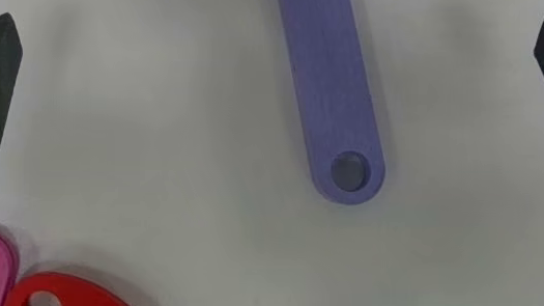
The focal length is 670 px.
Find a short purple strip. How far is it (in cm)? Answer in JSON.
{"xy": [322, 39], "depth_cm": 17.3}
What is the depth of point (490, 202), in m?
0.177
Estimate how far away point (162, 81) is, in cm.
17.8
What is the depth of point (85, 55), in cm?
17.9
